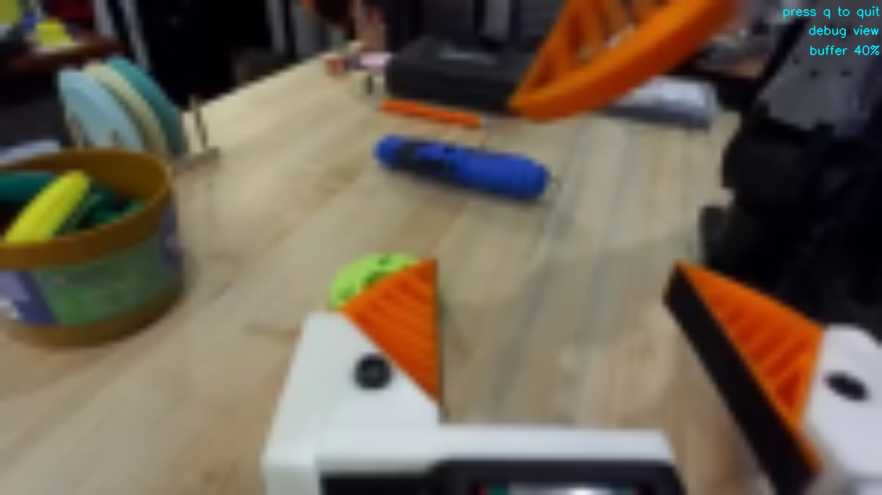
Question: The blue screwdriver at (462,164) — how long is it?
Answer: 22.9 cm

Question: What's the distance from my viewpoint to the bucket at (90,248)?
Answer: 31.5 cm

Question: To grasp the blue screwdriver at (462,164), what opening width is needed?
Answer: 4.6 cm

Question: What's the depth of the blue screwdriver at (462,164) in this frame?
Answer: 56.2 cm

